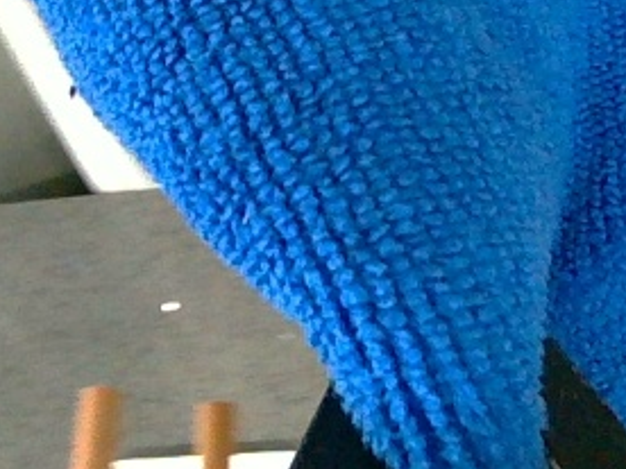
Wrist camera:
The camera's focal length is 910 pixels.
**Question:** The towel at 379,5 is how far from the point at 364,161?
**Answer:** approximately 17mm

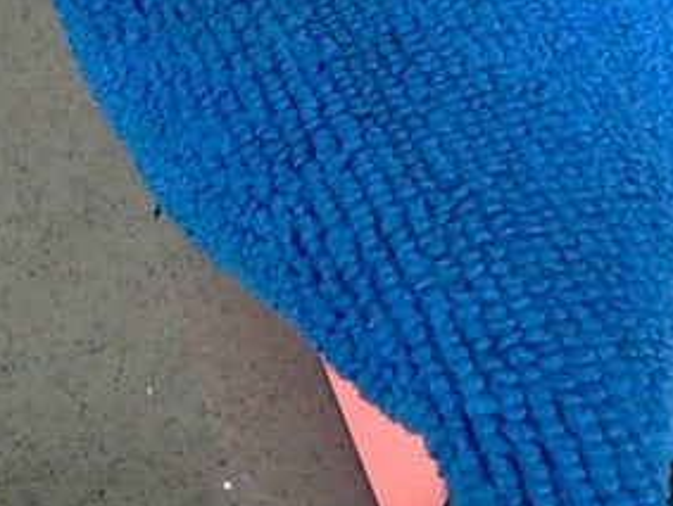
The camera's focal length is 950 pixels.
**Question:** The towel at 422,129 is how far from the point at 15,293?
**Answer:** approximately 355mm

